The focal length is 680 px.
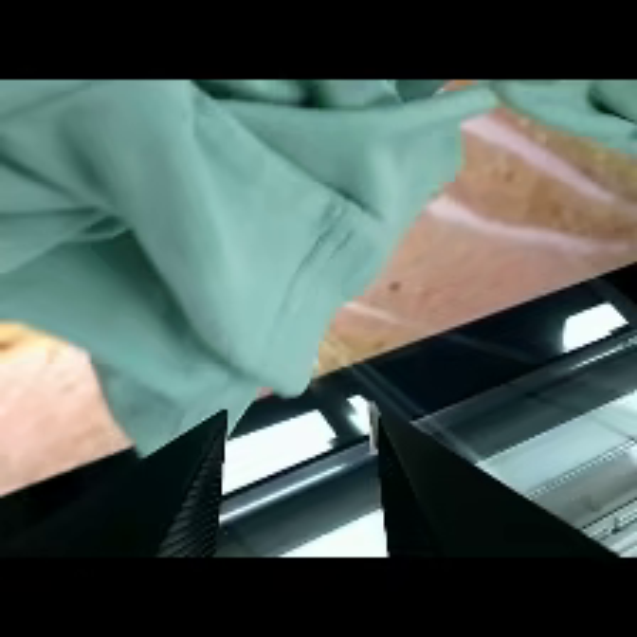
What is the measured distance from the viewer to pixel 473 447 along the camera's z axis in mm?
355

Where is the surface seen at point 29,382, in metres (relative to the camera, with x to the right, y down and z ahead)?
(-0.101, 0.020, 0.258)

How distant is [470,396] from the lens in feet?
1.196

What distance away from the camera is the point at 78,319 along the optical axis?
0.237 meters

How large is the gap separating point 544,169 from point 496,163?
0.032 metres

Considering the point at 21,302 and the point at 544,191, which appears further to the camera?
the point at 544,191

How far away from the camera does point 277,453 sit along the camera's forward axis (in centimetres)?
32.2

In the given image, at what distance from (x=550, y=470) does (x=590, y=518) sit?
62mm

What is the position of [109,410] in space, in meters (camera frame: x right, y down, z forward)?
(-0.075, 0.033, 0.272)

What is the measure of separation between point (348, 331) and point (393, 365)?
0.114 feet

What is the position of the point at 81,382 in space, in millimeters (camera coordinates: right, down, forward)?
(-84, 21, 267)

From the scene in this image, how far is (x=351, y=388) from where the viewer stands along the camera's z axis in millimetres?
326

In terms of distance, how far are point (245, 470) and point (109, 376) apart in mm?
88

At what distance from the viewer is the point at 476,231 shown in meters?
0.324

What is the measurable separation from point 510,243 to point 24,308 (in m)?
0.227

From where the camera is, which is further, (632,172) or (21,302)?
(632,172)

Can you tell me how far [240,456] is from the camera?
0.313 m

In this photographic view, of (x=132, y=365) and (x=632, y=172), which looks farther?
(x=632, y=172)

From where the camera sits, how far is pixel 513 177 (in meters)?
0.321

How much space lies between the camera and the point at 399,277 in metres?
0.314

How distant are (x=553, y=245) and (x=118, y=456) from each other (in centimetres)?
23.7
